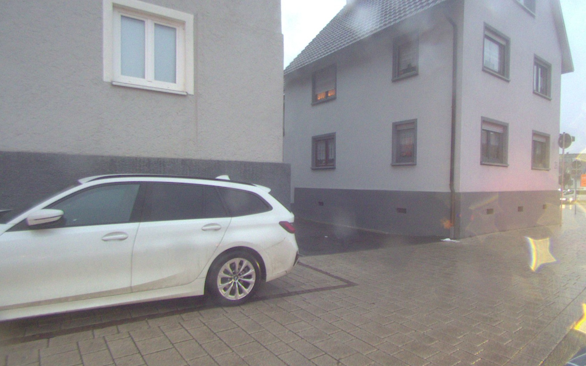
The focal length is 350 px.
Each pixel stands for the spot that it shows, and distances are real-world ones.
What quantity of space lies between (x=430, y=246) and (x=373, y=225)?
4.15 m

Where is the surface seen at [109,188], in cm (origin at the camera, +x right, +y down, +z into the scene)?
(-185, 6, 356)

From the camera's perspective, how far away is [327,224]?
13.0m

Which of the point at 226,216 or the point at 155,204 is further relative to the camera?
the point at 226,216

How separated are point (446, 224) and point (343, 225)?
3.80 m

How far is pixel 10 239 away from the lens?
301 cm

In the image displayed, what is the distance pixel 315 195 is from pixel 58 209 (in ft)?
41.3

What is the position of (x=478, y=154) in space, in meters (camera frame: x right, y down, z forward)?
(5.57, -0.81, 10.40)

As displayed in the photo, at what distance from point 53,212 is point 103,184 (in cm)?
53

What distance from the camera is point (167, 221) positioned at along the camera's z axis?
3689 mm

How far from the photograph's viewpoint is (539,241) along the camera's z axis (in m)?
9.53

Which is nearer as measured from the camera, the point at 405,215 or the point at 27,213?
the point at 27,213

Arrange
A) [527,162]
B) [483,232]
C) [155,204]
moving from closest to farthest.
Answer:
[155,204] → [483,232] → [527,162]

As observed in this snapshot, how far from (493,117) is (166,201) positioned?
35.1 ft

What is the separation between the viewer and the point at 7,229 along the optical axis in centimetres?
305

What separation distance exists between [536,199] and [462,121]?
18.7 ft

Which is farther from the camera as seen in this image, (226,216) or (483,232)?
(483,232)

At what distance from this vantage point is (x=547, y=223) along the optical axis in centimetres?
1362

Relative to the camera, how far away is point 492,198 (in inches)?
425

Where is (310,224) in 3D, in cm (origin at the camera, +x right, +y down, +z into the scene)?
(66, 149, 1302)

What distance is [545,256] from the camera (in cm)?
747

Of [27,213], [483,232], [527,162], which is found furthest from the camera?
[527,162]

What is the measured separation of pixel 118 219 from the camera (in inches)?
137
